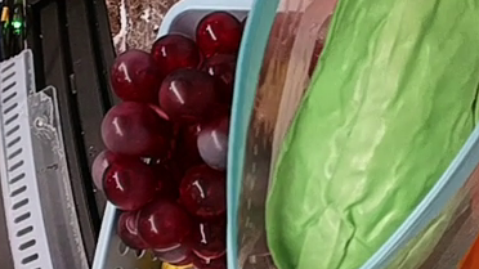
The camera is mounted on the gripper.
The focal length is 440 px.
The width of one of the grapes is 1.9 cm.
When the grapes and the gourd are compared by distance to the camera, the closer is the gourd.
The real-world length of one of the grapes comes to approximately 2.7 cm.
